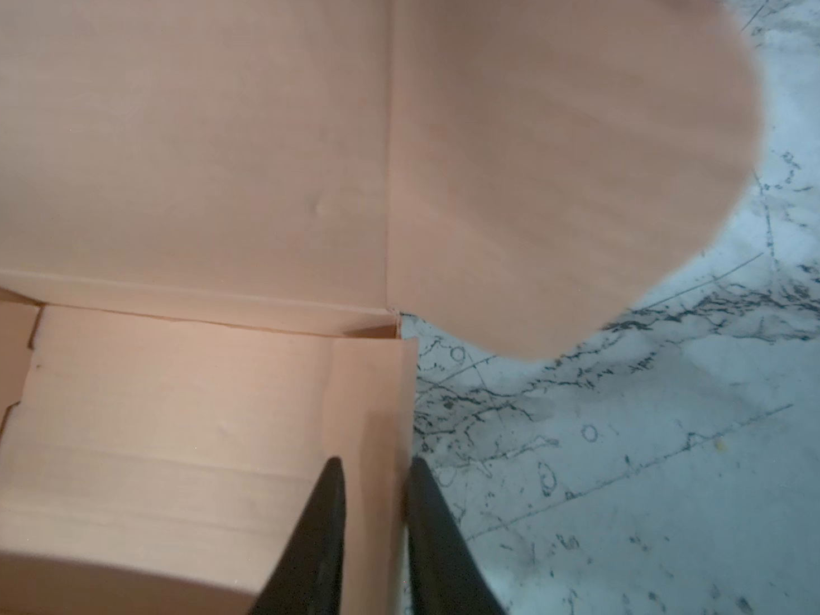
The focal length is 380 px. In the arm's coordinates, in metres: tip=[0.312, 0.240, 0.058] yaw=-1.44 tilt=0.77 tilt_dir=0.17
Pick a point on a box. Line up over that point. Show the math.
Box: pixel (138, 130)
Going straight down, the gripper lands at: (386, 456)
Error right in the picture ~ -0.033 m
Error up in the picture ~ 0.055 m
Picture right, in the arm's axes = (cos(yaw), sin(yaw)) = (cos(-1.44), sin(-1.44)) = (0.130, -0.991)
Picture up, in the arm's axes = (-sin(yaw), cos(yaw)) = (0.991, 0.130)
Move = error right * picture right + error up * picture up = -0.033 * (0.130, -0.991) + 0.055 * (0.991, 0.130) = (0.050, 0.040) m
New position = tip + move = (0.312, 0.240) + (0.050, 0.040) = (0.362, 0.280) m
Length of the move = sqrt(0.050**2 + 0.040**2) = 0.064 m
Lined up to begin with (within 0.02 m)? 0.064 >= 0.02, so no
